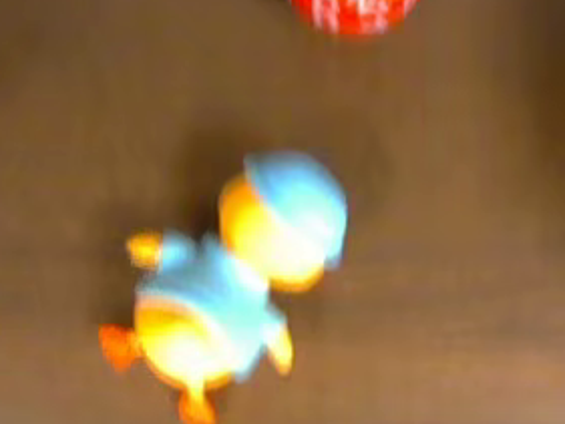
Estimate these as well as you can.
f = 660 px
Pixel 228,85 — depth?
I'd estimate 32.5 cm.

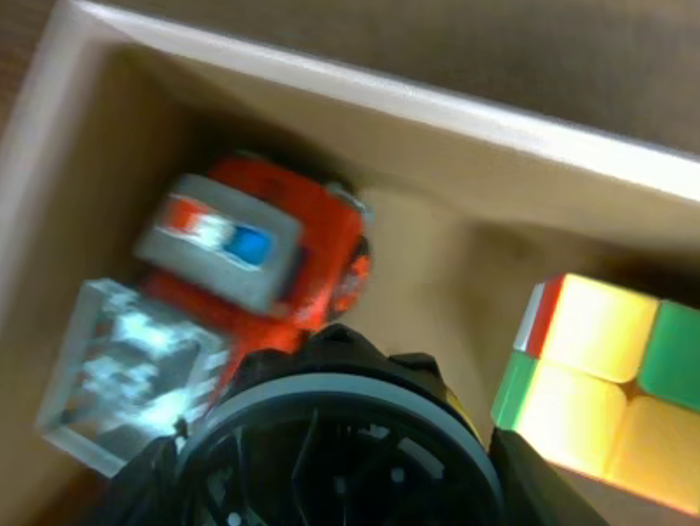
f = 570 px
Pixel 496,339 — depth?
I'd estimate 21.9 cm.

